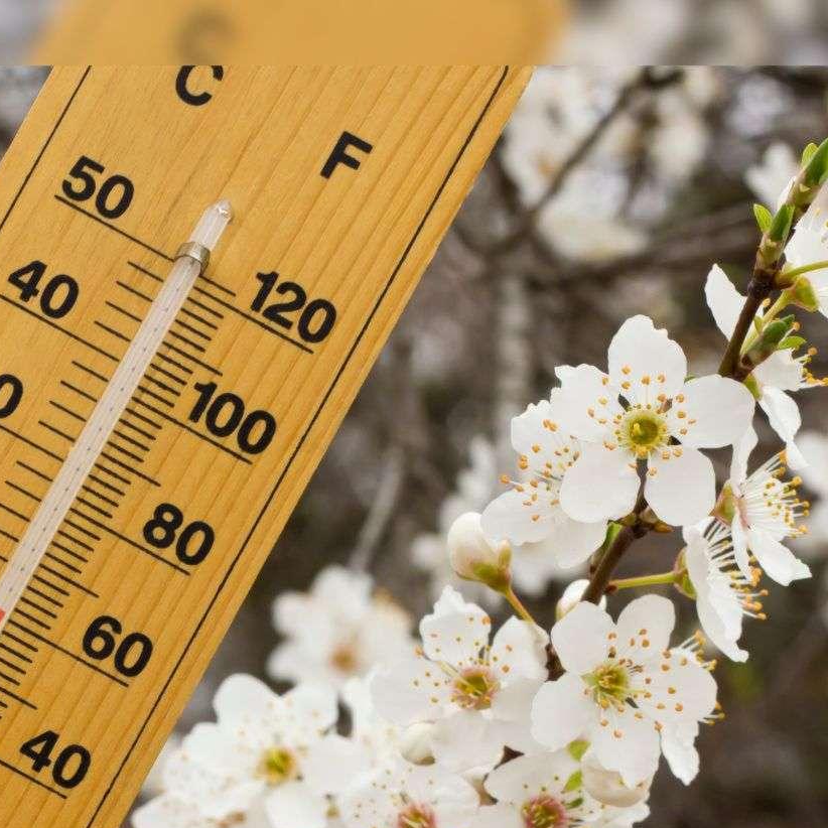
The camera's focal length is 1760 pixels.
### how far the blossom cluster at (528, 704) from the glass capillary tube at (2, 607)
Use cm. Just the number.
5.2

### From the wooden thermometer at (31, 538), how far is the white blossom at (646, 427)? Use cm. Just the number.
6.0

